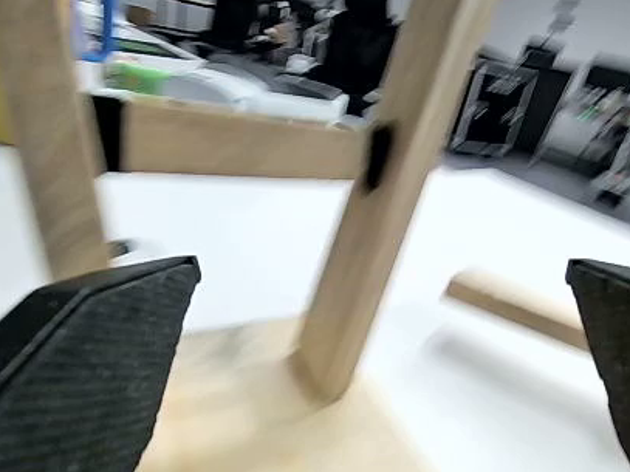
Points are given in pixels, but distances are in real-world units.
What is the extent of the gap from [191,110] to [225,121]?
1.1 centimetres

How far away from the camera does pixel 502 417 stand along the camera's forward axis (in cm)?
25.3

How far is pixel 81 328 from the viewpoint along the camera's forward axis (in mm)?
65

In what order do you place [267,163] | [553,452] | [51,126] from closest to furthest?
1. [51,126]
2. [267,163]
3. [553,452]

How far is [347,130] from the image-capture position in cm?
19.1

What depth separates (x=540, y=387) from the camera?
0.924 ft

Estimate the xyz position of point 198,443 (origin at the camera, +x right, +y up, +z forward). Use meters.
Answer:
(-0.044, -0.080, 0.187)

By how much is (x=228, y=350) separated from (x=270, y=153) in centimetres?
10.9

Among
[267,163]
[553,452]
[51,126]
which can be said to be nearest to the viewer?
[51,126]

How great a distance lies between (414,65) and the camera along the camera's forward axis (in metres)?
0.193

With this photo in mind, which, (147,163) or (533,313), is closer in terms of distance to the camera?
(147,163)

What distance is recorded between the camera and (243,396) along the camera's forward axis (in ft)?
0.699

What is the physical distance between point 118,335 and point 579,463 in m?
0.251

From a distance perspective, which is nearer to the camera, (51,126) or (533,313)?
(51,126)

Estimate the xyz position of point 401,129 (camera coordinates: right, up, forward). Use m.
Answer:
(0.037, 0.045, 0.196)

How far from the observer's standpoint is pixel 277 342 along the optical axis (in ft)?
0.819

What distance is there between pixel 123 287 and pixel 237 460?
0.132 metres

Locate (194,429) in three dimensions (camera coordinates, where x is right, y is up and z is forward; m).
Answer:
(-0.047, -0.076, 0.193)

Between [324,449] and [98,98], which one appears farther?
[324,449]

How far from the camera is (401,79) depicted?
198mm

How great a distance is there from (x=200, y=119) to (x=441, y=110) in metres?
0.095

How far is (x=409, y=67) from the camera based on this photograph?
0.640 feet
